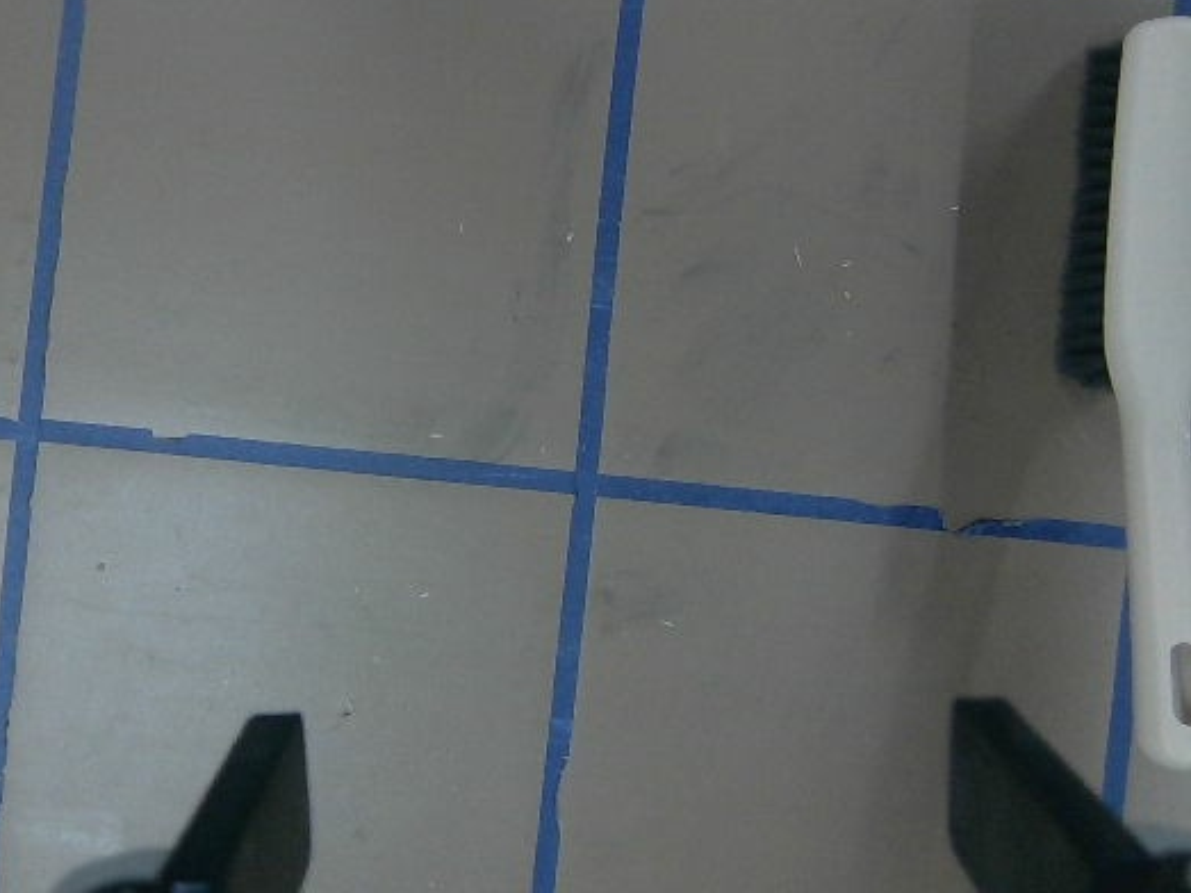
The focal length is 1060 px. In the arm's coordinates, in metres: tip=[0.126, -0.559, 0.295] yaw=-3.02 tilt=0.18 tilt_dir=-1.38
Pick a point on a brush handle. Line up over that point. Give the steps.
Brush handle: at (1171, 71)
Where the gripper would land: (586, 534)
Offset right in the image ≈ 0.225 m
Offset up in the image ≈ 0.176 m
Image right, in the arm's axes = (cos(yaw), sin(yaw)) = (cos(-3.02), sin(-3.02)) = (-0.993, -0.121)
Image up, in the arm's axes = (-sin(yaw), cos(yaw)) = (0.121, -0.993)
Move = offset right × image right + offset up × image up = 0.225 × (-0.993, -0.121) + 0.176 × (0.121, -0.993) = (-0.202, -0.202) m
Goal = tip + move = (0.126, -0.559) + (-0.202, -0.202) = (-0.076, -0.761) m
Distance to move = √((-0.202)² + (-0.202)²) = 0.286 m
Lined up to begin with (within 0.02 m)? 0.286 ≥ 0.02, so no
